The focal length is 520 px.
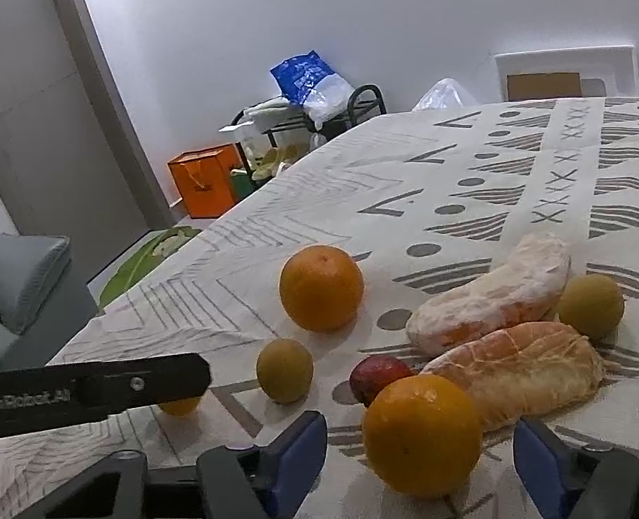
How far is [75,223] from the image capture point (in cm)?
248.3

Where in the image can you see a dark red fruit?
(379, 376)

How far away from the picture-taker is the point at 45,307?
1.41m

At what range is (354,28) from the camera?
1.81m

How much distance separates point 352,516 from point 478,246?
0.15 m

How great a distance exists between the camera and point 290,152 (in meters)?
2.11

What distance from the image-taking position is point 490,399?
169 millimetres

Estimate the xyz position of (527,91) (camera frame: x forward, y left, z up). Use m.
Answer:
(1.528, -0.648, 0.555)

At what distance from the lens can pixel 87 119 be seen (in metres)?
2.48

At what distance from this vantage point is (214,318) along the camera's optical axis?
300 millimetres

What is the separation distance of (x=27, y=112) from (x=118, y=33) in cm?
62.2

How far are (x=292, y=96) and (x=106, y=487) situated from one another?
1.89 m

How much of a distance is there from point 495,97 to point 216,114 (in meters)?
1.36

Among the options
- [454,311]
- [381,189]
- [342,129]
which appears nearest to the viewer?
[454,311]

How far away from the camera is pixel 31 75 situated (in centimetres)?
219.4

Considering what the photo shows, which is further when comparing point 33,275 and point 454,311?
point 33,275

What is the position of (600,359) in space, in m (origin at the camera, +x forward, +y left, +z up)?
(0.168, -0.102, -0.036)

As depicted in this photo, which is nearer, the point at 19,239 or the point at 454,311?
the point at 454,311
